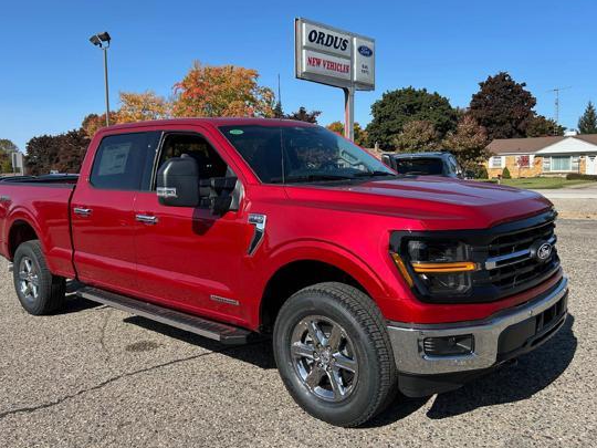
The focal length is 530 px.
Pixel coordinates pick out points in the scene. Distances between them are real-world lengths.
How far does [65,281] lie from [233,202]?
315 centimetres

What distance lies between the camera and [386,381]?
297 cm

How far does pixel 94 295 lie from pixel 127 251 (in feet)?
2.20

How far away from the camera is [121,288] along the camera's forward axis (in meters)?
4.71

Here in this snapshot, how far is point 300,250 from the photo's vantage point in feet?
10.6

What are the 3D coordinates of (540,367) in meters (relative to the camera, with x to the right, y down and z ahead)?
(1.84, 1.09, 4.10)

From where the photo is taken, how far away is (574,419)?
3.31m

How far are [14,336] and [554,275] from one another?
4796 mm

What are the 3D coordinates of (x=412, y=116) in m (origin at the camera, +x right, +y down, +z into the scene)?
(15.41, -14.47, 71.59)

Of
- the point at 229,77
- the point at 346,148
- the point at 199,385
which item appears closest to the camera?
the point at 199,385

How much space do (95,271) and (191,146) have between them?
5.19ft

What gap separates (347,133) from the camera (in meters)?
18.4

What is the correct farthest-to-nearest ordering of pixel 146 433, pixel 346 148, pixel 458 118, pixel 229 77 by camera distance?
pixel 458 118 > pixel 229 77 > pixel 346 148 > pixel 146 433

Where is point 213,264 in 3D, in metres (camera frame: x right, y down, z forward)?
(-0.60, 0.29, 3.78)

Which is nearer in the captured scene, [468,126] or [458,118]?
[468,126]

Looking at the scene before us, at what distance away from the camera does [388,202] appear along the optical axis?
3.08 meters

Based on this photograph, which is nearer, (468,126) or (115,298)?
(115,298)

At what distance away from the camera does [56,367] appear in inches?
171

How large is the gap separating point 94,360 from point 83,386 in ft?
1.85

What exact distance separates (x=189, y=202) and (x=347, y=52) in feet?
52.5

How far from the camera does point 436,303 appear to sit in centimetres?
281

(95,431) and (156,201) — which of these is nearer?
(95,431)

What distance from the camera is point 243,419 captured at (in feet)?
11.2
